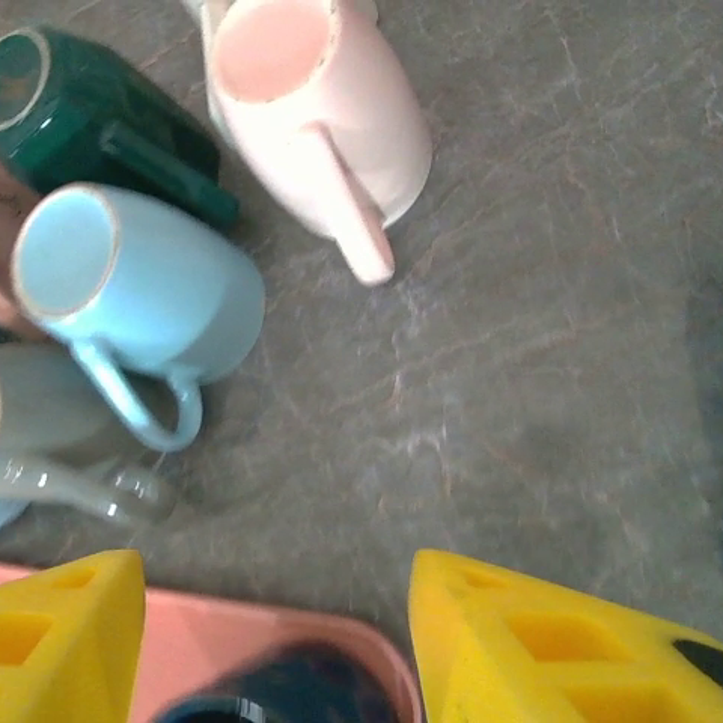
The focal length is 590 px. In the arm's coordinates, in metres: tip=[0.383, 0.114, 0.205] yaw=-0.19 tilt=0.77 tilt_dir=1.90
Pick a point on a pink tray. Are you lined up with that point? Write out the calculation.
Pink tray: at (198, 639)
Going straight down, the gripper lands at: (460, 510)
Error right in the image: about -0.131 m
Error up in the image: about -0.067 m
Image right, in the arm's axes = (cos(yaw), sin(yaw)) = (cos(-0.19), sin(-0.19)) = (0.982, -0.189)
Image up, in the arm's axes = (-sin(yaw), cos(yaw)) = (0.189, 0.982)
Move = error right * image right + error up * image up = -0.131 * (0.982, -0.189) + (-0.067) * (0.189, 0.982) = (-0.141, -0.041) m
New position = tip + move = (0.383, 0.114) + (-0.141, -0.041) = (0.242, 0.073) m
Distance to move = sqrt((-0.141)^2 + (-0.041)^2) = 0.147 m
Lined up (within 0.02 m)? 0.147 >= 0.02, so no
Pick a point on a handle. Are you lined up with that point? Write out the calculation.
Handle: at (217, 207)
Going straight down, the gripper lands at: (460, 510)
Error right in the image: about -0.099 m
Error up in the image: about 0.144 m
Image right, in the arm's axes = (cos(yaw), sin(yaw)) = (cos(-0.19), sin(-0.19)) = (0.982, -0.189)
Image up, in the arm's axes = (-sin(yaw), cos(yaw)) = (0.189, 0.982)
Move = error right * image right + error up * image up = -0.099 * (0.982, -0.189) + 0.144 * (0.189, 0.982) = (-0.070, 0.160) m
New position = tip + move = (0.383, 0.114) + (-0.070, 0.160) = (0.313, 0.274) m
Distance to move = sqrt((-0.070)^2 + 0.160^2) = 0.175 m
Lined up (within 0.02 m)? 0.175 >= 0.02, so no
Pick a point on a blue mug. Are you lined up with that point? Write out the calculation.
Blue mug: at (121, 274)
Going straight down, the gripper lands at: (460, 510)
Error right in the image: about -0.105 m
Error up in the image: about 0.091 m
Image right, in the arm's axes = (cos(yaw), sin(yaw)) = (cos(-0.19), sin(-0.19)) = (0.982, -0.189)
Image up, in the arm's axes = (-sin(yaw), cos(yaw)) = (0.189, 0.982)
Move = error right * image right + error up * image up = -0.105 * (0.982, -0.189) + 0.091 * (0.189, 0.982) = (-0.086, 0.109) m
New position = tip + move = (0.383, 0.114) + (-0.086, 0.109) = (0.297, 0.223) m
Distance to move = sqrt((-0.086)^2 + 0.109^2) = 0.139 m
Lined up (within 0.02 m)? 0.139 >= 0.02, so no
